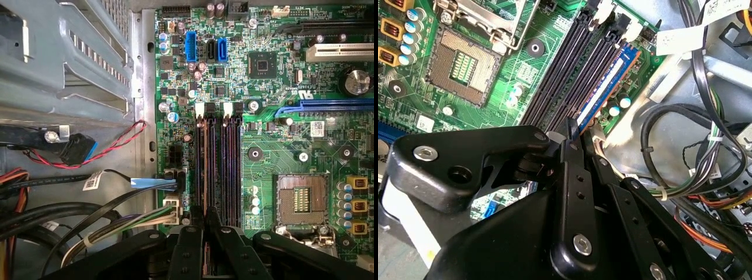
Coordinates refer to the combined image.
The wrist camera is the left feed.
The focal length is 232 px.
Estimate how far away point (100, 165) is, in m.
0.20
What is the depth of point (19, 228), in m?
0.14
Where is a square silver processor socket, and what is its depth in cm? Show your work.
Pixel: (301, 198)
Edge pixels: (301, 174), (302, 223)
Span in the image = sqrt((302 - 301)^2 + (223 - 174)^2) = 49 px
Actual span ≈ 4.0 cm
Distance = focal length * actual span / span in the image = 232 * 4.0 / 49 = 18.9 cm
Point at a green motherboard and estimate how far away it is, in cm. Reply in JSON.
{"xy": [281, 87], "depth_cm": 18.7}
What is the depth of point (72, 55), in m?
0.09
